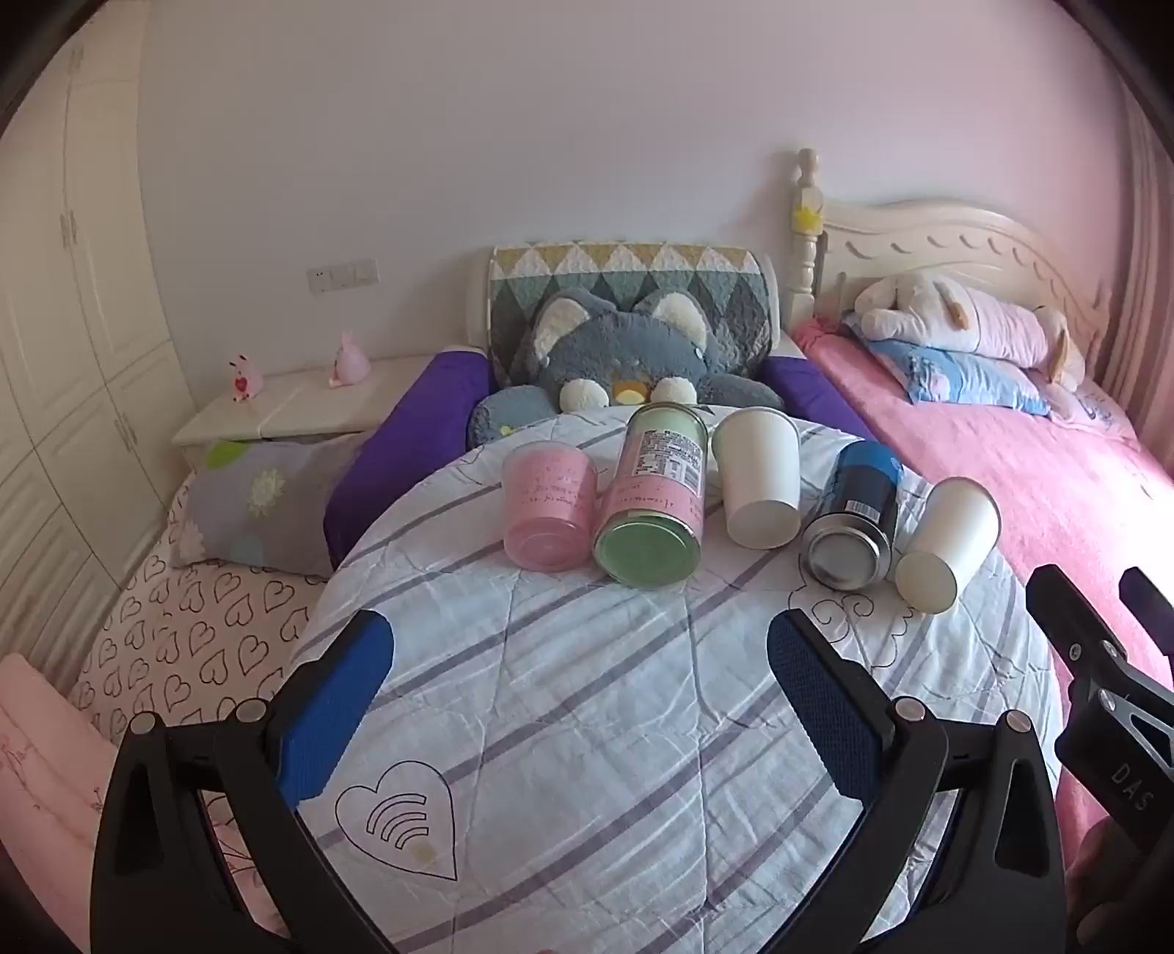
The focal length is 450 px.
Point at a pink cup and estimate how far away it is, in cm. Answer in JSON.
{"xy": [547, 507], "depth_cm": 27.0}
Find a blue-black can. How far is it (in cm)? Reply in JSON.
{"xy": [854, 518], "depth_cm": 23.6}
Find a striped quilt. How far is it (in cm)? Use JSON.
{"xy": [587, 698], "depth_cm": 21.9}
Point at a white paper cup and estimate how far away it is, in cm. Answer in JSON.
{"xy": [759, 478], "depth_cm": 28.2}
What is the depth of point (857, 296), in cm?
102.2
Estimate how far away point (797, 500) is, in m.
0.275
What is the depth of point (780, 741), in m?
0.188
